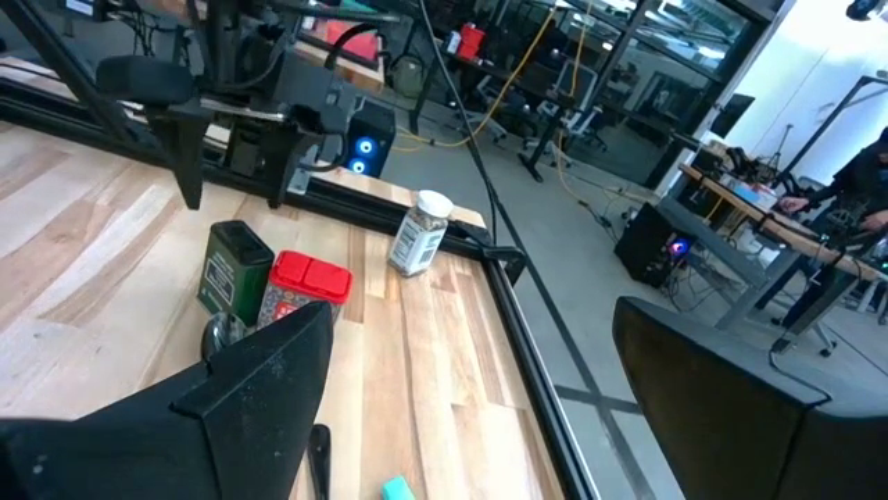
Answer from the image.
Question: Someone directly in front of the camera, looking back at it, wants to face the red-lidded jar @ (307,279). Should they turn left or right?
Answer: Right.

Question: Which of the spice jar @ (423,224) or the red-lidded jar @ (307,279) would a ball rolled straight from the camera at constant speed hit first, if aimed at each in turn?
Answer: The red-lidded jar.

